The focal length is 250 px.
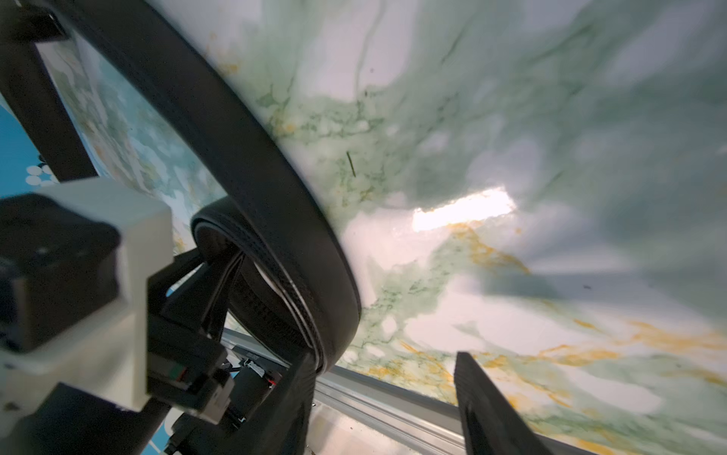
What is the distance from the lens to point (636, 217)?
0.225 feet

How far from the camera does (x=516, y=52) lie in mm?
64

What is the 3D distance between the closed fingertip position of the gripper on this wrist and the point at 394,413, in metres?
0.167

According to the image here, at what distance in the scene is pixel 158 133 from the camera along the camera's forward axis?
0.602 ft

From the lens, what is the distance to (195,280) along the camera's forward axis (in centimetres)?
16.0

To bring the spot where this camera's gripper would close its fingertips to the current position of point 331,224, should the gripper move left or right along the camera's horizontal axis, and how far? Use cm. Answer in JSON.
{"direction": "left", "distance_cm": 2.4}

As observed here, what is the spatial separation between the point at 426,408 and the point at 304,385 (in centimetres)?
14.1

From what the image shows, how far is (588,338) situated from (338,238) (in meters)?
0.114

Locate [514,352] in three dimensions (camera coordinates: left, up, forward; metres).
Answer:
(-0.063, -0.055, 0.117)

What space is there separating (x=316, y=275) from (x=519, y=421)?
0.095 metres

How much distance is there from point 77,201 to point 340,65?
0.319 ft

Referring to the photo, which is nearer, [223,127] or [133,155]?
[223,127]

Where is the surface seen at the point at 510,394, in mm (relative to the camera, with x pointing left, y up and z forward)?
(-70, -84, 134)

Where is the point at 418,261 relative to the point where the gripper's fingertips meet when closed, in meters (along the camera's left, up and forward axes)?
(-0.019, 0.034, 0.022)

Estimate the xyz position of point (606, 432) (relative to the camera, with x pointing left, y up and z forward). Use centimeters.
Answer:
(-10.3, -8.8, 11.4)

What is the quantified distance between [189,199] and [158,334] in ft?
0.385

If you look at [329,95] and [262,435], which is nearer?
[262,435]

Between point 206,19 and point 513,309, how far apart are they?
0.172m

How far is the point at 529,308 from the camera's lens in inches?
3.96

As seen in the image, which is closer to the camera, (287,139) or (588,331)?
(588,331)

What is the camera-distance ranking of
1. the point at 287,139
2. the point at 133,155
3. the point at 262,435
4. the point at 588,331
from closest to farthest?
the point at 262,435 → the point at 588,331 → the point at 287,139 → the point at 133,155

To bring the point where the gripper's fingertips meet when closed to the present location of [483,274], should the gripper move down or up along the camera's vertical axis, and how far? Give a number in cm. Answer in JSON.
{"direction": "up", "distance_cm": 3.1}

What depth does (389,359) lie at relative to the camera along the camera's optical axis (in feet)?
0.591

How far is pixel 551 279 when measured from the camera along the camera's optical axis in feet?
0.295

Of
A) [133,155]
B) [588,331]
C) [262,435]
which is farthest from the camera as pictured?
[133,155]

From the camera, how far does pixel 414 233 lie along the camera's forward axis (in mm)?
110

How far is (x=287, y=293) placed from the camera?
0.126 metres
